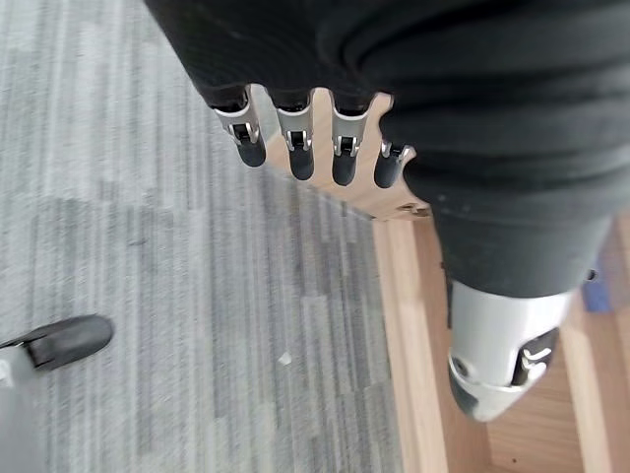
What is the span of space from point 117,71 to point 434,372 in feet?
3.46

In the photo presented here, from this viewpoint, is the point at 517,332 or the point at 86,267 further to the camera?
the point at 86,267

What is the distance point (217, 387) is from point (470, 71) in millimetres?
680

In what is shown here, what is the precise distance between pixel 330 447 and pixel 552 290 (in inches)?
31.85

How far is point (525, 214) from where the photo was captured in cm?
6.0

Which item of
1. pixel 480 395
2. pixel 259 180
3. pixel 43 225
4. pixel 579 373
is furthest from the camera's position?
pixel 259 180

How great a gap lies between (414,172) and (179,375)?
0.64 metres

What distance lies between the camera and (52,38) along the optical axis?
562 mm

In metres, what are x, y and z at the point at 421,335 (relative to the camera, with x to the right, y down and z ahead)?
(0.287, 0.237, 0.885)

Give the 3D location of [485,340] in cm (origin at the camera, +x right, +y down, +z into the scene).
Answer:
(4.4, 2.3, 8.3)

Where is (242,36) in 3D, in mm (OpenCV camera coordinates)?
(-17, -47, 67)

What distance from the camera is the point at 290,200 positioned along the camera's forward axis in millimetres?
790

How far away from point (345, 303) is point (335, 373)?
0.598 feet

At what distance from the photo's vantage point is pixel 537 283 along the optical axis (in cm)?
6.7

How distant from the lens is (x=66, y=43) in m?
0.57

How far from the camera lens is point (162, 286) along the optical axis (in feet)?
1.94

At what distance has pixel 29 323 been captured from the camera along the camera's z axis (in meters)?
0.48

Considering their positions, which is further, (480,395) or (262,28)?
(480,395)

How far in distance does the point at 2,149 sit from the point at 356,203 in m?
0.71

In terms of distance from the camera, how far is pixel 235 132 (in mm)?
140

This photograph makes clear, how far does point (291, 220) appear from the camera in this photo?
0.78m

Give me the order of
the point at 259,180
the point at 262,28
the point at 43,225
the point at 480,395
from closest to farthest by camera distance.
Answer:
1. the point at 262,28
2. the point at 480,395
3. the point at 43,225
4. the point at 259,180

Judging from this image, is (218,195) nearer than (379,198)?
Yes
